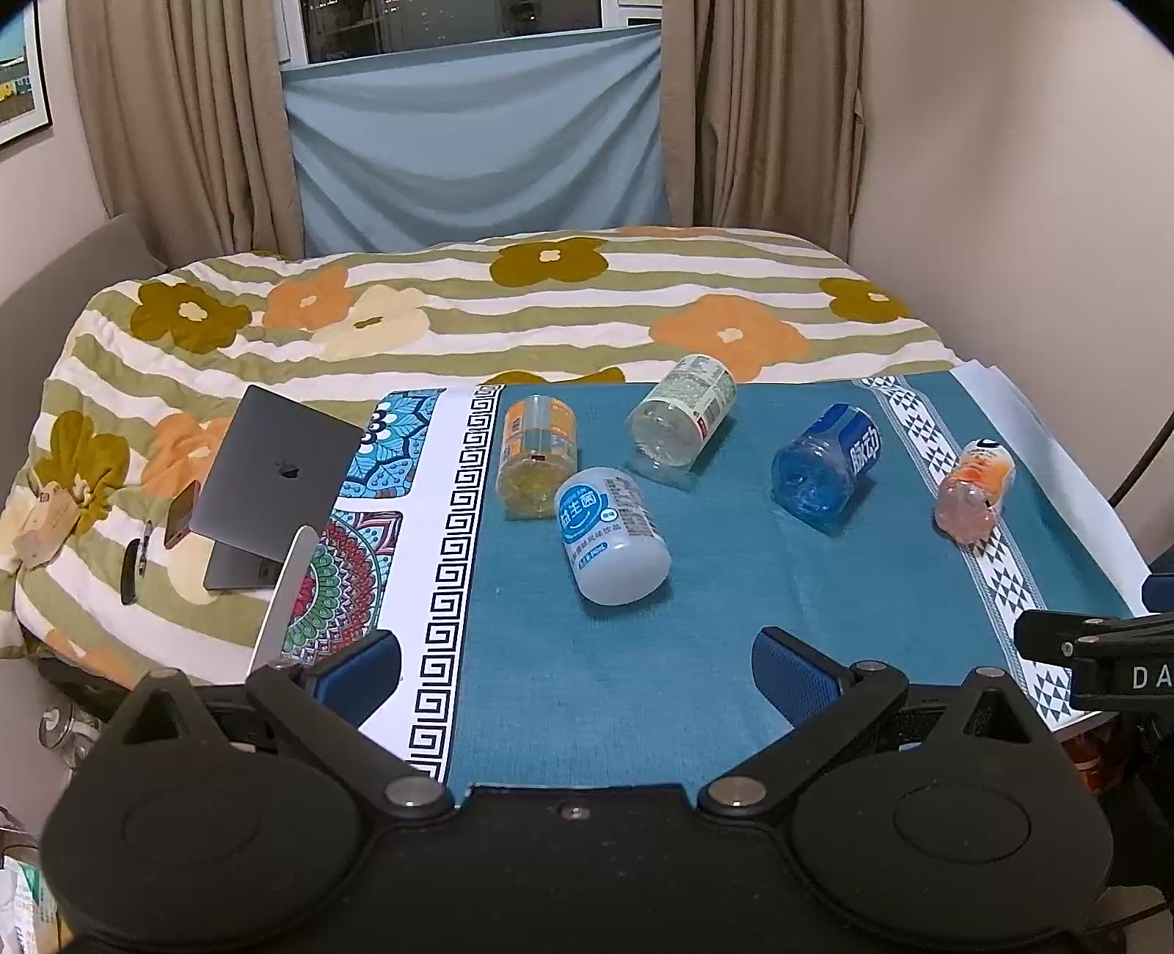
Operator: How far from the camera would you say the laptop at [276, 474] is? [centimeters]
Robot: 65.4 centimeters
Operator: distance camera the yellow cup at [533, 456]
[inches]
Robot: 14.8 inches
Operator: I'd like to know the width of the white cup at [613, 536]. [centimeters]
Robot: 5.7 centimeters
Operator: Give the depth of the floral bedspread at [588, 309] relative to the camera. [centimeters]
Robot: 99.8 centimeters
